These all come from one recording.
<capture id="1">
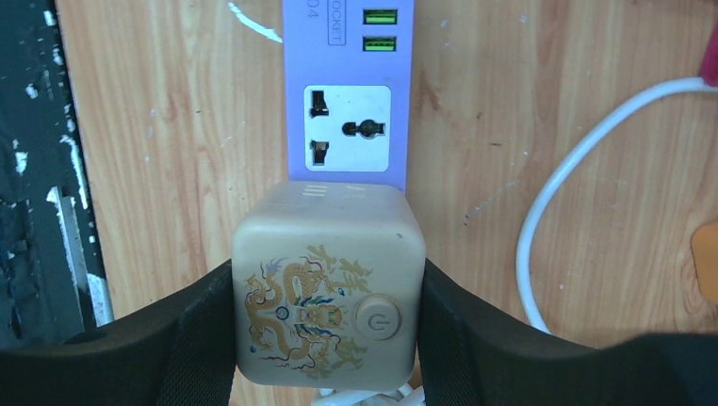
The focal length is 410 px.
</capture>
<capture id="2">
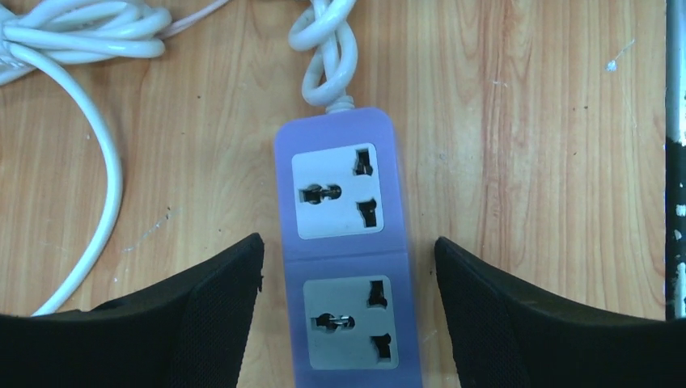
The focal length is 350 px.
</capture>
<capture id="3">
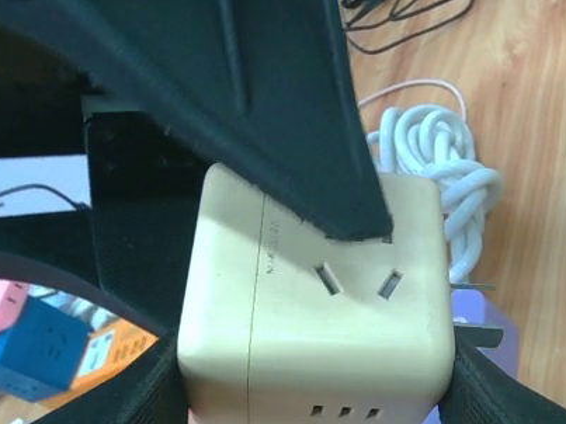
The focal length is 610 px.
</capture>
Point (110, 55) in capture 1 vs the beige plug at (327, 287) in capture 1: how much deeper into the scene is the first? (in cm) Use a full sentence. The range offset of point (110, 55) in capture 1 beyond the beige plug at (327, 287) in capture 1 is 10.6 cm.
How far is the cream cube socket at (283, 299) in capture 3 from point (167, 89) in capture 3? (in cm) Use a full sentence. From the cream cube socket at (283, 299) in capture 3 to point (167, 89) in capture 3 it is 4.6 cm.
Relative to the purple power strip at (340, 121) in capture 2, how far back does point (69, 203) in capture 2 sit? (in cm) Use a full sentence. The difference in camera distance, point (69, 203) in capture 2 minus the purple power strip at (340, 121) in capture 2, is 6.7 cm.
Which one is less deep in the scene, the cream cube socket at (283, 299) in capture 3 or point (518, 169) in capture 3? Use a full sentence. Looking at the cream cube socket at (283, 299) in capture 3 and point (518, 169) in capture 3, the camera sits closer to the cream cube socket at (283, 299) in capture 3.
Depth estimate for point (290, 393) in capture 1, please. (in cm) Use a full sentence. Looking through the camera, point (290, 393) in capture 1 is about 27.0 cm away.
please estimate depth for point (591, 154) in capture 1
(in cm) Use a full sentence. The camera is separated from point (591, 154) in capture 1 by 22.5 cm.
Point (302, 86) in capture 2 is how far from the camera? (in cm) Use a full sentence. The range from the camera to point (302, 86) in capture 2 is 16.1 cm.
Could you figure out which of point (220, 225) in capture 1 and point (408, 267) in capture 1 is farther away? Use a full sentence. Between point (220, 225) in capture 1 and point (408, 267) in capture 1, the object deeper in the scene is point (220, 225) in capture 1.
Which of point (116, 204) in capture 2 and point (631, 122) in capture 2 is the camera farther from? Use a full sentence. Between point (631, 122) in capture 2 and point (116, 204) in capture 2, the one that lies farther from the camera is point (116, 204) in capture 2.
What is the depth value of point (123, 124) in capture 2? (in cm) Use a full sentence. The camera is separated from point (123, 124) in capture 2 by 19.7 cm.
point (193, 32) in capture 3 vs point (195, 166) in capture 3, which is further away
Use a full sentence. Out of point (193, 32) in capture 3 and point (195, 166) in capture 3, the one further from the camera is point (195, 166) in capture 3.
